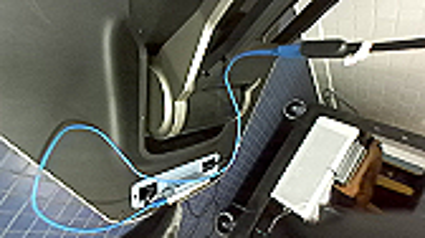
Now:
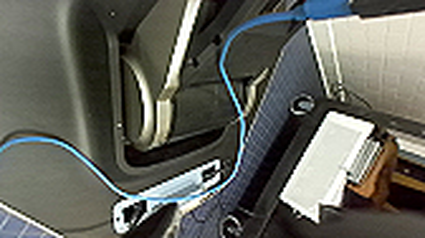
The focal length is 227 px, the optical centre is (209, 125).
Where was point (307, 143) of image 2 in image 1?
[298, 145]
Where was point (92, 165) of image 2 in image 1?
[118, 150]
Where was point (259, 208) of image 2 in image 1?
[251, 204]
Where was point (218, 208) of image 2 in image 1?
[213, 204]
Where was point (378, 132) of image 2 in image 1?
[363, 137]
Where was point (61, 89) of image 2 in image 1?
[100, 89]
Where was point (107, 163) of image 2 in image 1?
[131, 148]
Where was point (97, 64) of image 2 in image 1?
[129, 70]
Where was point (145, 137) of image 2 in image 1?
[164, 129]
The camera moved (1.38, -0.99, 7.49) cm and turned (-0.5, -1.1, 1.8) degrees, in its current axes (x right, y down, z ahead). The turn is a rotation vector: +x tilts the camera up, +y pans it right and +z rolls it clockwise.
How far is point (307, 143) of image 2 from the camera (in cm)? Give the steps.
In image 1: (298, 145)
Lens distortion: small
Corrected for the turn = (298, 145) rotated by (0.5, 1.1, -1.8) degrees = (304, 140)
Shift in x = 304 - 307 = -3 px, too small to triangulate
Depth by eye ≈ 122.1 cm
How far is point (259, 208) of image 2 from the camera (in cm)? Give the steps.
In image 1: (251, 204)
Lens distortion: small
Corrected for the turn = (251, 204) rotated by (0.5, 1.1, -1.8) degrees = (258, 201)
Shift in y = 201 - 208 = -7 px, too small to triangulate
Depth by eye ≈ 118.6 cm
